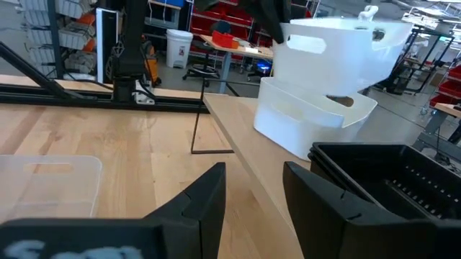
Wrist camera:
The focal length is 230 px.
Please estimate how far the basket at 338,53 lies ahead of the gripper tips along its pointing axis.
About 7.5 inches.
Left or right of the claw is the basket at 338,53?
Right.
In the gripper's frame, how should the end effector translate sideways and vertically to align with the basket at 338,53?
Right by 4.5 inches, then up by 1.8 inches.
